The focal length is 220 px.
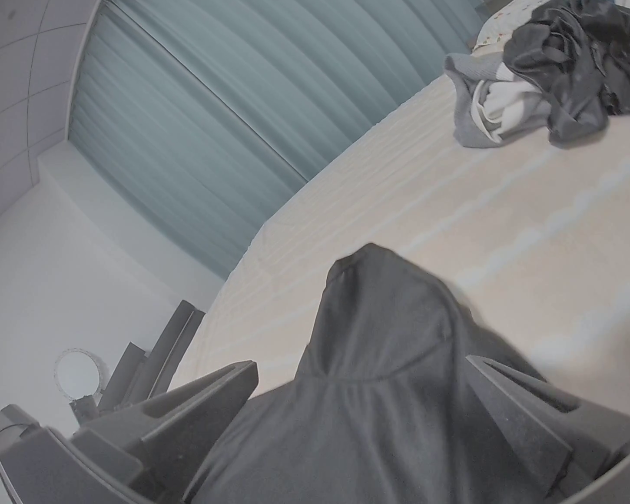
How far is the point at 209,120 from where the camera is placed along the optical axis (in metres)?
1.419

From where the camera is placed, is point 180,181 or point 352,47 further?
point 180,181

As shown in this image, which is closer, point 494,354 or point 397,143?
point 494,354

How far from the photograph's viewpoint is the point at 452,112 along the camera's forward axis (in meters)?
0.366

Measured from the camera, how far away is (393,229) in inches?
10.76

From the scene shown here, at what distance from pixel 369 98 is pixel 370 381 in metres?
1.422

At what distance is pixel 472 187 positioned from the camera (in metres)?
0.201

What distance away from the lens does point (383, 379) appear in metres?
0.148

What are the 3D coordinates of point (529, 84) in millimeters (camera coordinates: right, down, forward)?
(212, -177, 130)

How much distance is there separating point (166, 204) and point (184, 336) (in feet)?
4.009

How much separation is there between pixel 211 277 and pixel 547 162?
2.655m

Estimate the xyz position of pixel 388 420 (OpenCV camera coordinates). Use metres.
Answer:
(0.045, 0.114, 0.124)

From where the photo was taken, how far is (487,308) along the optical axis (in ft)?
0.398

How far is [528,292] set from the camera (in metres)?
0.102

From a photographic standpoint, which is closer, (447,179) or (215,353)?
(447,179)

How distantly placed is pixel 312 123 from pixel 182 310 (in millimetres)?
1987

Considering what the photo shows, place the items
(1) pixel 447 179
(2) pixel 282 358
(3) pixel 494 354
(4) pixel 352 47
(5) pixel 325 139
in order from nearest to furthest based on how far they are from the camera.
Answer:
(3) pixel 494 354 < (1) pixel 447 179 < (2) pixel 282 358 < (4) pixel 352 47 < (5) pixel 325 139

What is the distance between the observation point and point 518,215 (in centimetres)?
13.7

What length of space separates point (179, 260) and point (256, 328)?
7.154 ft

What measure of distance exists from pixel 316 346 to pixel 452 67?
40.1 cm

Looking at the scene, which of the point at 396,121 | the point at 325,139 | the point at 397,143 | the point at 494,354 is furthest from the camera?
the point at 325,139

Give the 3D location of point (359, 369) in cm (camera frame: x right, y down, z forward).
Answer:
(3.4, 9.9, 17.2)

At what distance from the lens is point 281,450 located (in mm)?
171
